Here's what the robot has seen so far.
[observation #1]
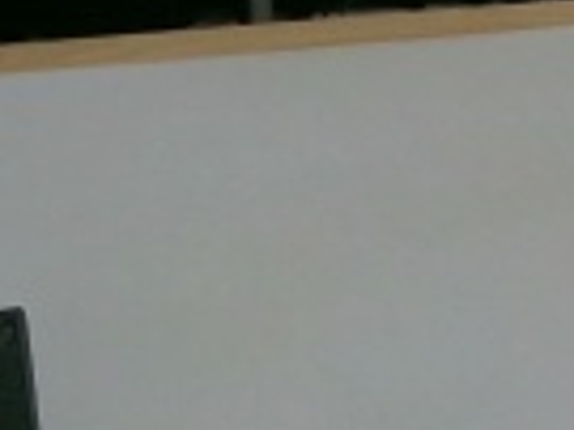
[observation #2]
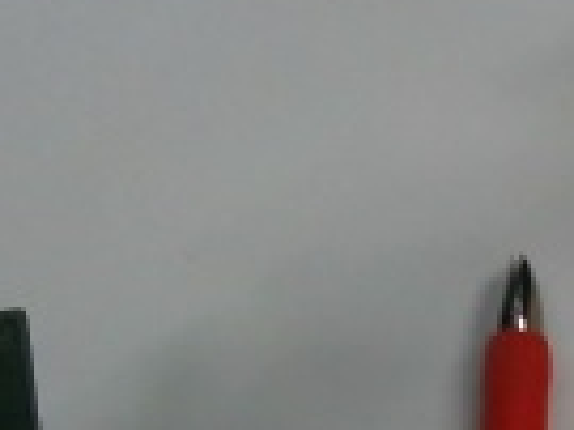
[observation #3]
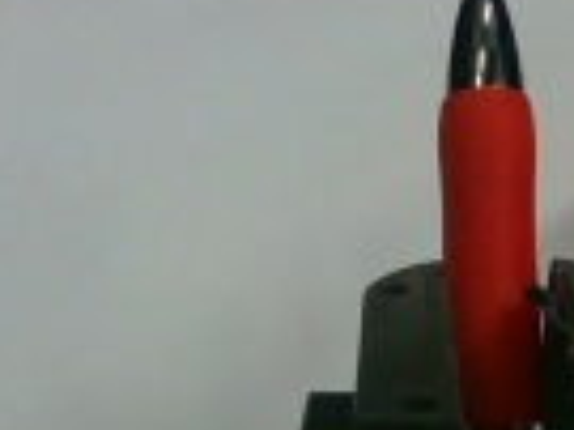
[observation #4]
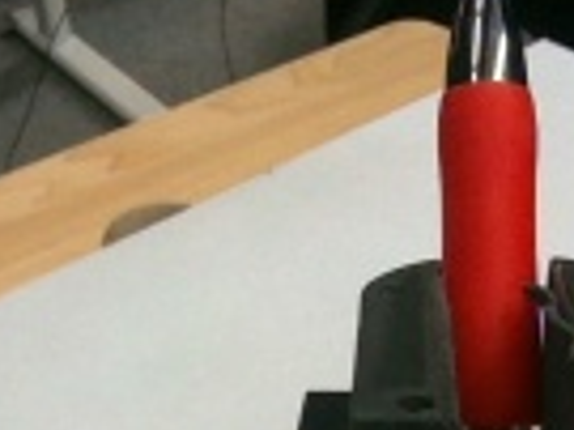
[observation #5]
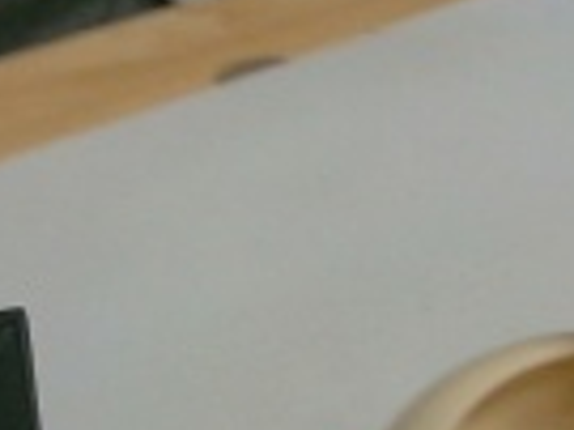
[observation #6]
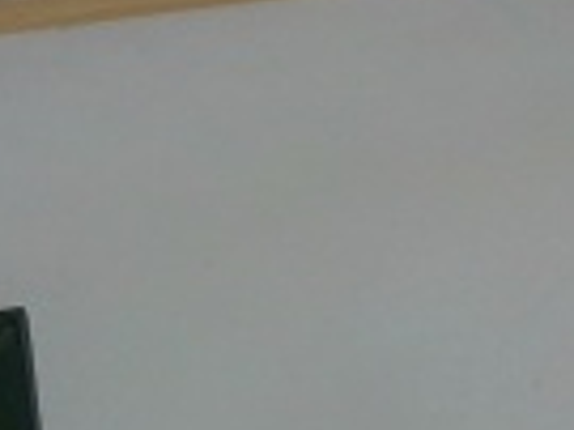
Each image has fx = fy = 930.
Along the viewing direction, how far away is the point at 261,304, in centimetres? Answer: Approx. 25.1 centimetres
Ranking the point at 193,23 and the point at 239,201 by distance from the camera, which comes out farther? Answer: The point at 193,23
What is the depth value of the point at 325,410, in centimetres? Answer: Approx. 21.6 centimetres
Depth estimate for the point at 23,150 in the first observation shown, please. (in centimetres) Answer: Approx. 37.1 centimetres
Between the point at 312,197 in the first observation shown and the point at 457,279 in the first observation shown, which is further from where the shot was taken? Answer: The point at 312,197 in the first observation shown
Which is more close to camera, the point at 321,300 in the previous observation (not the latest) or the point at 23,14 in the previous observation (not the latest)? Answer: The point at 321,300 in the previous observation (not the latest)
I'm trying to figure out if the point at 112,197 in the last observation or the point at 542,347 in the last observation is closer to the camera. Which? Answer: The point at 542,347 in the last observation
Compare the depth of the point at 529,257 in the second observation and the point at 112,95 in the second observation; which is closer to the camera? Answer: The point at 529,257 in the second observation
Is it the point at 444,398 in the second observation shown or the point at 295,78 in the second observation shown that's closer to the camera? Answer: The point at 444,398 in the second observation shown
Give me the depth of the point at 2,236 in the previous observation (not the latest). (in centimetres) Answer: Approx. 33.0 centimetres
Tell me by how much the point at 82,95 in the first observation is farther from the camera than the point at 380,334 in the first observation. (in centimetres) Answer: Approx. 15.4 centimetres
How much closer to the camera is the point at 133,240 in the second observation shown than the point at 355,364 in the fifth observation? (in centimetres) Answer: 10.2 centimetres
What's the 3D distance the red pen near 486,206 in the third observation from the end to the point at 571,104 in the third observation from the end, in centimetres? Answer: Approx. 39.2 centimetres
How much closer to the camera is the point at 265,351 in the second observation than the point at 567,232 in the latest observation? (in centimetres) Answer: 10.7 centimetres
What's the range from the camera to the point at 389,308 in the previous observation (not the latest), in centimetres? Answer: Approx. 30.4 centimetres
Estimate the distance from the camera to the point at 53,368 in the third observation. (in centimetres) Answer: Approx. 23.4 centimetres
